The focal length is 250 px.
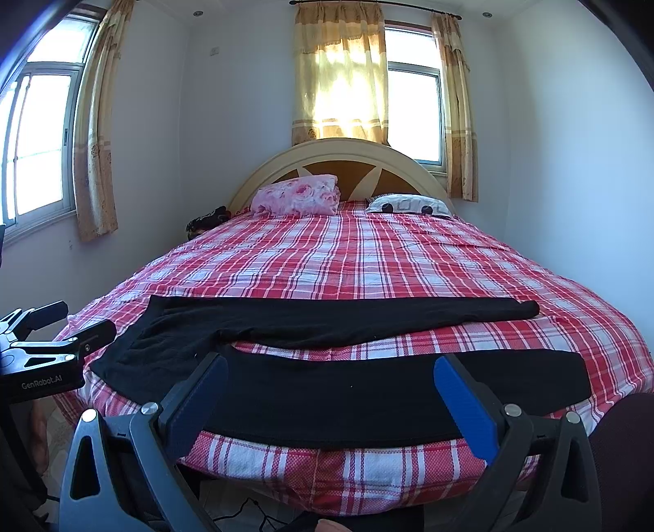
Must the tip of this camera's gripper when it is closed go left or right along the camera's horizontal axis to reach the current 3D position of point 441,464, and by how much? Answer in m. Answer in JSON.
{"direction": "right", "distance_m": 0.121}

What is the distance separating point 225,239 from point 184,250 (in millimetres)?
195

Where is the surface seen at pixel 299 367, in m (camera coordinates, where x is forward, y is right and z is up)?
(0.334, -0.041, -0.118)

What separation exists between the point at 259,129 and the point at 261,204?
0.827 m

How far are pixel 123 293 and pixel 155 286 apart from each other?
11.1 centimetres

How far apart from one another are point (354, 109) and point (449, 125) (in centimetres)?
79.0

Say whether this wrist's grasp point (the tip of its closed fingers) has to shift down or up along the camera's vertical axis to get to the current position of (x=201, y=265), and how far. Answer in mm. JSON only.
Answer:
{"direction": "up", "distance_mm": 85}

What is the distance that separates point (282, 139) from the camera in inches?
70.66

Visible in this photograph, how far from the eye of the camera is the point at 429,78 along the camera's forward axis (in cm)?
154.6

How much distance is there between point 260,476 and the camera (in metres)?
0.203

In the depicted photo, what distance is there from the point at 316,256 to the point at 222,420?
59.3cm

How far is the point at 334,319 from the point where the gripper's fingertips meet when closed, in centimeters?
31.8

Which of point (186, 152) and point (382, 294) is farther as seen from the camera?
point (186, 152)

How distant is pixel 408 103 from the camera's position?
1659 mm

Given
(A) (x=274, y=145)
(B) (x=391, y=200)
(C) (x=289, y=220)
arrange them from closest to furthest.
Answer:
(C) (x=289, y=220)
(B) (x=391, y=200)
(A) (x=274, y=145)

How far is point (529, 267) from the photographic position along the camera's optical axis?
709 mm

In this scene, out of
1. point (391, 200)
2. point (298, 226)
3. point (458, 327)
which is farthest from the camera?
point (391, 200)

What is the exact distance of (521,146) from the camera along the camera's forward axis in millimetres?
1496

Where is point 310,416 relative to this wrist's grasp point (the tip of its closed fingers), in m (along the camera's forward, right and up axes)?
(0.136, -0.023, -0.121)

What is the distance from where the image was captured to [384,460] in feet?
0.709

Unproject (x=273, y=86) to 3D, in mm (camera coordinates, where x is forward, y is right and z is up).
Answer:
(1607, -469, 1626)

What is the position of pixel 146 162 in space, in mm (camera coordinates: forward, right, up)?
(1374, -1389, 900)

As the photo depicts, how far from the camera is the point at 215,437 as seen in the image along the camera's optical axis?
0.231 m

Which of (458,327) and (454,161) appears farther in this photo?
(454,161)

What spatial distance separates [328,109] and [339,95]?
15.0cm

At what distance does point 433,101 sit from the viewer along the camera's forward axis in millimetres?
1636

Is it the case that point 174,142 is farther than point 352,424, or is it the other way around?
point 174,142
